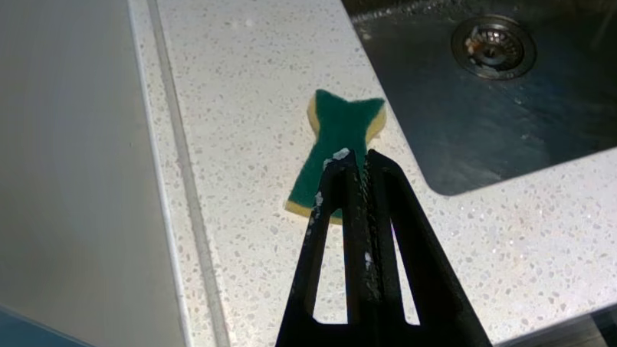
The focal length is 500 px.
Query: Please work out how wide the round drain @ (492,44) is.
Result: 12 centimetres
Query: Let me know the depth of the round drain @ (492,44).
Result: 71 centimetres
